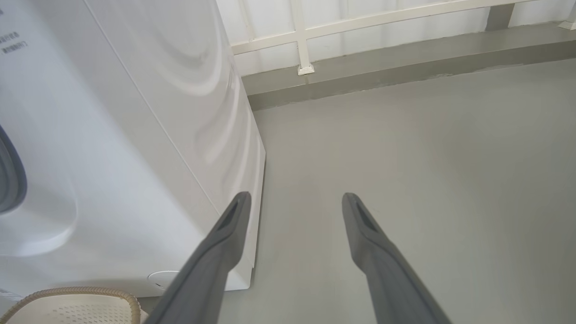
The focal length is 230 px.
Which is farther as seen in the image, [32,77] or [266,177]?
[266,177]

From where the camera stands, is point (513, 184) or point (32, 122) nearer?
point (32, 122)

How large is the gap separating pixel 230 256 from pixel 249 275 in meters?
0.41

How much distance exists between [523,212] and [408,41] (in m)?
0.99

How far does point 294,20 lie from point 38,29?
0.96 metres

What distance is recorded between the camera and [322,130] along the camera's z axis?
85.2 centimetres

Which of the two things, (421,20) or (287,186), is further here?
(421,20)

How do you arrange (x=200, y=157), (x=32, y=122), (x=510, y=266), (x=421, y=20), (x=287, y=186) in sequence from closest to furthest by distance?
1. (x=32, y=122)
2. (x=200, y=157)
3. (x=510, y=266)
4. (x=287, y=186)
5. (x=421, y=20)

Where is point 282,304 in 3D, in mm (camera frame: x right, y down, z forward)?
(-11, 274, 422)

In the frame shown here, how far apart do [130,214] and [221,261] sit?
264 millimetres

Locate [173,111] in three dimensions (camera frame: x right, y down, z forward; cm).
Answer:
(-14.0, -6.1, 28.6)

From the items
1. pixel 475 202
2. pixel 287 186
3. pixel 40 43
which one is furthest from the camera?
pixel 287 186

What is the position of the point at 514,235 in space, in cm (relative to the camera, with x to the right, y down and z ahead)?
(44.8, 14.5, 42.9)

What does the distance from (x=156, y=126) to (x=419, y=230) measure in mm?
517

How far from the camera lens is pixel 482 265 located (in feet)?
1.31

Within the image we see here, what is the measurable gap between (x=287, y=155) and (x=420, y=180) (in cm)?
39.7

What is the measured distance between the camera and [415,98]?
0.89 m

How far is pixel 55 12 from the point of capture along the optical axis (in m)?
0.16

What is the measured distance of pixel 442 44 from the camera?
3.494ft

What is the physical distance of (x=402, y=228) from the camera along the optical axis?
49.3cm

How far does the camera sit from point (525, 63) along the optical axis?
0.92 meters

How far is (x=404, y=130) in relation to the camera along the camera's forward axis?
754mm

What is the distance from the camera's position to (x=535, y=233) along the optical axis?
421 mm
